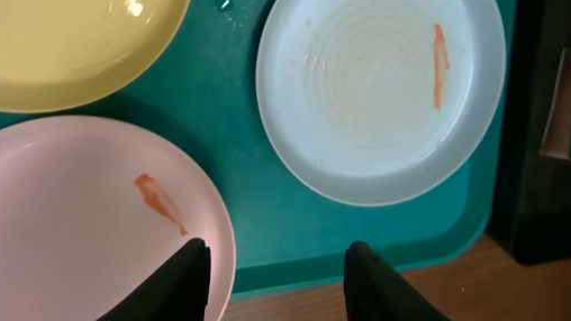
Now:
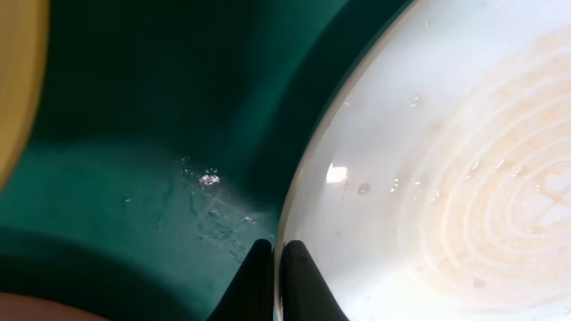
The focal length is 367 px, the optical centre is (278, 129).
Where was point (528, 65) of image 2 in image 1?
[345, 36]
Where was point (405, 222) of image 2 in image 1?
[307, 104]
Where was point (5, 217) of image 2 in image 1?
[136, 96]
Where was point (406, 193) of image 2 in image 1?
[306, 89]
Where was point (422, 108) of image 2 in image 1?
[307, 51]
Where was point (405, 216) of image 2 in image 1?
[307, 100]
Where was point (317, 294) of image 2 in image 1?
on the gripper
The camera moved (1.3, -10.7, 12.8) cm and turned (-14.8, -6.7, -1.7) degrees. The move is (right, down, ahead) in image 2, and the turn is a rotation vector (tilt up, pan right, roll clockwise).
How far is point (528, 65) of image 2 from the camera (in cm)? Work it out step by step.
In image 1: (345, 36)
Lens distortion: small
Without the rotation = (345, 36) rotated by (14.8, 6.7, 1.7) degrees = (406, -77)
Parallax in y = -77 − 65 = -142 px
Pixels from centre = -77 − 129 = -206 px
Depth = (focal length × move down − pixels from centre × move ahead) / parallax = (367 × (-10.7) − (-206) × 12.8) / (-142) = (-3926.9 − (-2636.8)) / (-142) = -1290.1 / (-142) = 9.1 cm
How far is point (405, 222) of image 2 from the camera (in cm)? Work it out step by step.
In image 1: (307, 104)
Lens distortion: small
Without the rotation = (307, 104) rotated by (14.8, 6.7, 1.7) degrees = (356, 5)
Parallax in y = 5 − 222 = -217 px
Pixels from centre = 5 − 129 = -124 px
Depth = (focal length × move down − pixels from centre × move ahead) / parallax = (367 × (-10.7) − (-124) × 12.8) / (-217) = (-3926.9 − (-1587.2)) / (-217) = -2339.7 / (-217) = 10.8 cm
